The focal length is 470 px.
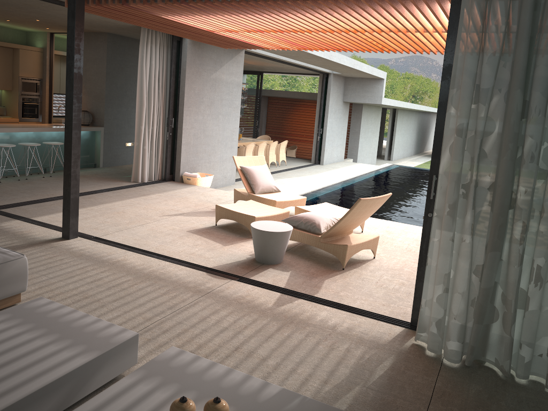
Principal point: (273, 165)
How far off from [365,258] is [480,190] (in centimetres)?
255

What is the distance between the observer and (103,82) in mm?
10387

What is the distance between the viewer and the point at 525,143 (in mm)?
3070

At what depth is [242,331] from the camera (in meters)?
3.58

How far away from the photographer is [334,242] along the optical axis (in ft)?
17.8

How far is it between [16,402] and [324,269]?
3.42m

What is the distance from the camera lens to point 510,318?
318 cm

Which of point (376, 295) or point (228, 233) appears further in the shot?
point (228, 233)

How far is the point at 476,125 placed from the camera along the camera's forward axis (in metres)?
3.25

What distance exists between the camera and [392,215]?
31.6ft

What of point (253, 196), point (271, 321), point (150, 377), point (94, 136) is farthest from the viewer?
point (94, 136)

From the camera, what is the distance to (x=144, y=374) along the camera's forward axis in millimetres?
2499

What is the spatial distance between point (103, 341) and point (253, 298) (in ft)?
5.32

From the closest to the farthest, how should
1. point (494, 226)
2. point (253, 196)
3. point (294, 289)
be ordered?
point (494, 226) < point (294, 289) < point (253, 196)

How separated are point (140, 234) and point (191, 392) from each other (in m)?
3.71

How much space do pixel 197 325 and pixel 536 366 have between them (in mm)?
2417

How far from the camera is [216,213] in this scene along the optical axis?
21.5 ft

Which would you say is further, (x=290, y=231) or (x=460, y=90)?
(x=290, y=231)

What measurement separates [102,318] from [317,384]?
171 centimetres

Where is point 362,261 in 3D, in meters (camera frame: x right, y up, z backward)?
(1.04, -1.12, -5.53)

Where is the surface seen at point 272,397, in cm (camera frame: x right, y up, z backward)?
(-1, -117, -240)

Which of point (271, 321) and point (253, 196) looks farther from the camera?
point (253, 196)

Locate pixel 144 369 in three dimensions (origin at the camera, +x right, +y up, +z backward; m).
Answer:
(-0.70, -1.10, -2.55)
